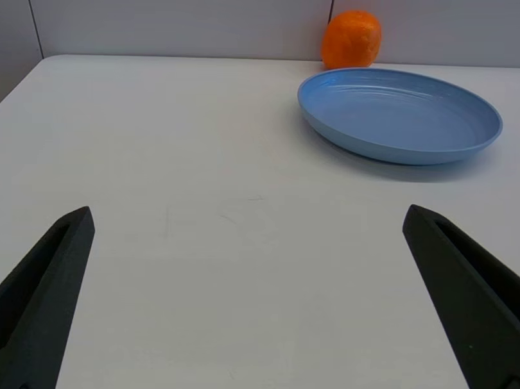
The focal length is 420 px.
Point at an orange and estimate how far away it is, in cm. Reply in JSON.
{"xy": [352, 37], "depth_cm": 50.6}
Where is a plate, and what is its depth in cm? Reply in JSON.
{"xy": [400, 117], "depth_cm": 44.8}
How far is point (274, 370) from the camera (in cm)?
22.0
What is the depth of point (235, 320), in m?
0.244
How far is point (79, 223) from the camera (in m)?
0.108
